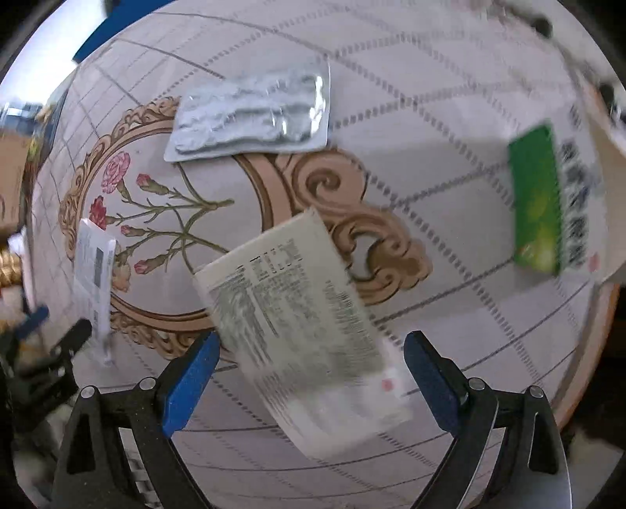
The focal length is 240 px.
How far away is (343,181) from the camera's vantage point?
0.15 meters

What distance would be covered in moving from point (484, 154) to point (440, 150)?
38 millimetres

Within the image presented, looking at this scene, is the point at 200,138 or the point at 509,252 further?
the point at 200,138

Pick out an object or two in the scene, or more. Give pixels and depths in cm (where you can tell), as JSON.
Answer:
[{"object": "silver blister pack", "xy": [254, 114], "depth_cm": 14.9}, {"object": "cream folded leaflet", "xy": [301, 325]}]

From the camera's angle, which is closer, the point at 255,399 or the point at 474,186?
the point at 474,186

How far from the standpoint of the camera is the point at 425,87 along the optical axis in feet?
0.42

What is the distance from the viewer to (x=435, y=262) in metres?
0.14

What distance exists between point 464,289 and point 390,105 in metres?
0.14

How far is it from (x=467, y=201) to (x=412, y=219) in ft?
0.14

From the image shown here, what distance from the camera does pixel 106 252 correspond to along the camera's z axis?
185 mm

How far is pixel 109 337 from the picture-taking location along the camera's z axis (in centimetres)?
19.7

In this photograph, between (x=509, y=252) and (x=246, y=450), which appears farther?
(x=246, y=450)

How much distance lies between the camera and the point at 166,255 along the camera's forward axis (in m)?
0.17

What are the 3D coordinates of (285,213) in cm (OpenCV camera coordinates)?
(-1.7, -3.3, 15.2)

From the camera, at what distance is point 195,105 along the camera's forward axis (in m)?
0.16

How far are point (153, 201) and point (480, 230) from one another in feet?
0.83

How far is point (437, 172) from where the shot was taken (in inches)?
5.30

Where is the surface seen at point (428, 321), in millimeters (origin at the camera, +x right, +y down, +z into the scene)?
(77, 37, 145)
